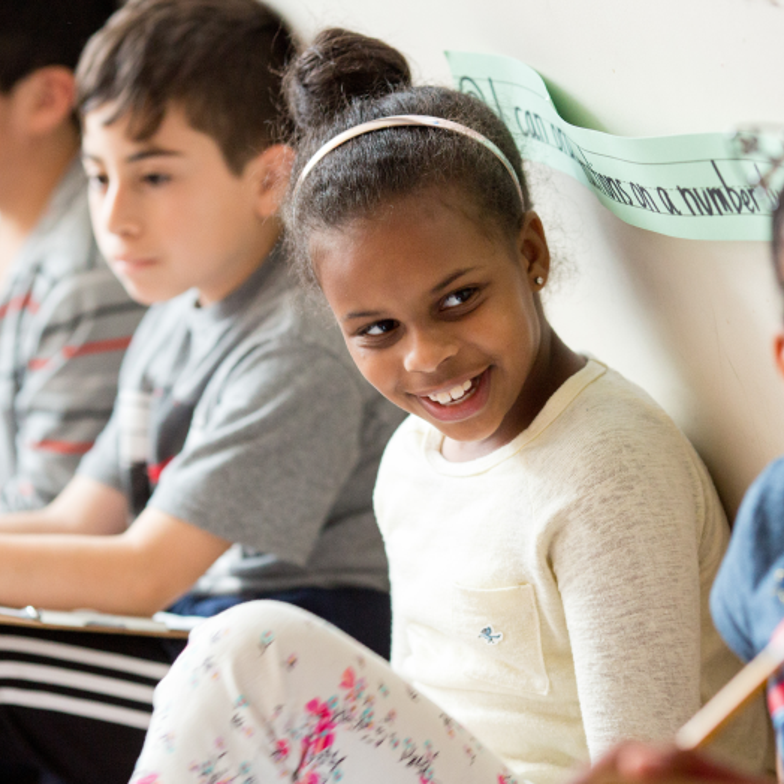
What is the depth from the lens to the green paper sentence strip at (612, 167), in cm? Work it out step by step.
Edge pixels: (453, 82), (775, 190)
Actual size across the line of sight ≈ 19.8 cm
Size in the image = sqrt((775 - 453)^2 + (190 - 82)^2) = 340 px
Focal length ≈ 2710 px
Depth = focal length * actual size / size in the image = 2710 * 19.8 / 340 = 157.8 cm
